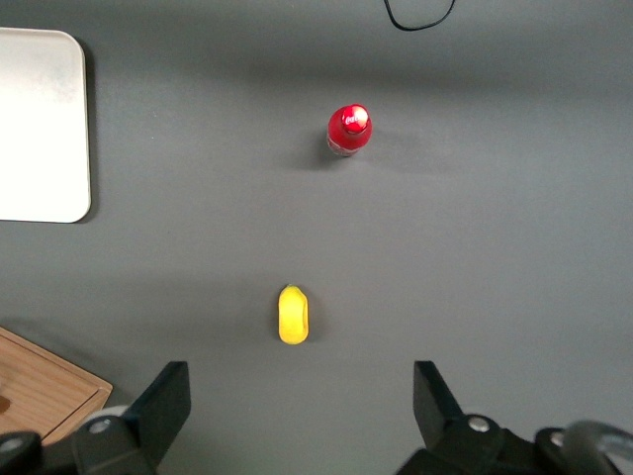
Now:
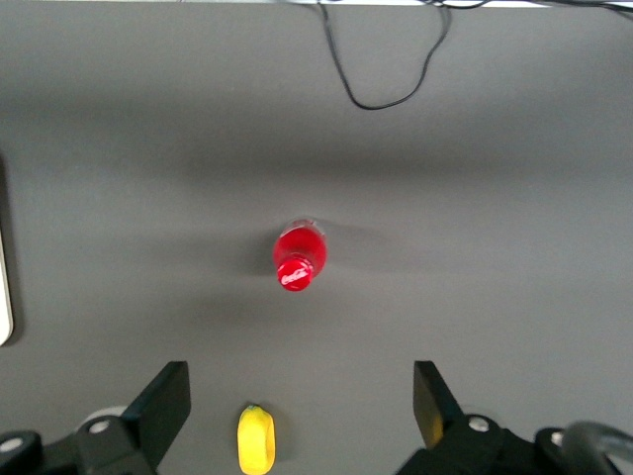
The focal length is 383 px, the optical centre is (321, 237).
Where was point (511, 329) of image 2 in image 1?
[517, 230]
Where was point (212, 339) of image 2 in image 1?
[259, 225]
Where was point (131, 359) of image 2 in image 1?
[188, 240]
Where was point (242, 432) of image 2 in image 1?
[283, 302]
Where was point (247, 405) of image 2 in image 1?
[287, 284]
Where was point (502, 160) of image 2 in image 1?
[516, 80]
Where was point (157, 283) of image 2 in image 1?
[216, 173]
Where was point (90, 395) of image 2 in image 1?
[150, 271]
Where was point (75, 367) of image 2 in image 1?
[139, 245]
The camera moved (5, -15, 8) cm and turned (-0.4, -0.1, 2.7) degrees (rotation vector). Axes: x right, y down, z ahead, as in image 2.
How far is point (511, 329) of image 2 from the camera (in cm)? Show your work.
Match in image 1: (517, 230)
Lens distortion: small
Corrected for the turn = (517, 230) rotated by (0.4, 0.1, -2.7) degrees = (517, 218)
Shift in y = 218 − 329 = -111 px
Pixels from centre = 218 − 237 = -19 px
Depth = (focal length × move down − pixels from centre × move ahead) / shift = (383 × (-15) − (-19) × 8) / (-111) = (-5745 − (-152)) / (-111) = -5593 / (-111) = 50.4 cm
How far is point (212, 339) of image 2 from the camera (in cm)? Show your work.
Match in image 1: (259, 225)
Lens distortion: small
Corrected for the turn = (259, 225) rotated by (0.4, 0.1, -2.7) degrees = (259, 225)
Shift in y = 225 − 339 = -114 px
Pixels from centre = 225 − 237 = -12 px
Depth = (focal length × move down − pixels from centre × move ahead) / shift = (383 × (-15) − (-12) × 8) / (-114) = (-5745 − (-96)) / (-114) = -5649 / (-114) = 49.6 cm
